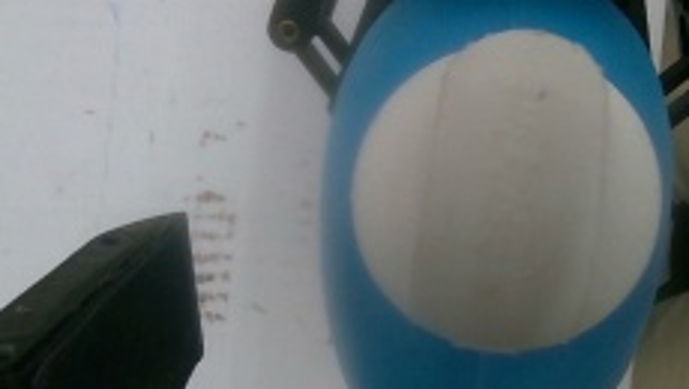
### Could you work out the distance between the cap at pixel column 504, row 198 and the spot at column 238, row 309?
32.3 centimeters.

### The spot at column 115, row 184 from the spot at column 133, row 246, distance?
29.7 centimeters.

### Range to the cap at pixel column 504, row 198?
6.3 centimeters.

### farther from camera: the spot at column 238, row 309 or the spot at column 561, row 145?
The spot at column 238, row 309.

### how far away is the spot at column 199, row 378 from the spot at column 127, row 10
21.2 centimeters.

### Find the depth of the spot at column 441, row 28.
8.0 centimeters.

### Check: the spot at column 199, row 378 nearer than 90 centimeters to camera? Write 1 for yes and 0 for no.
1

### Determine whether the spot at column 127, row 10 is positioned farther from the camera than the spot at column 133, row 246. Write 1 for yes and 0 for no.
1

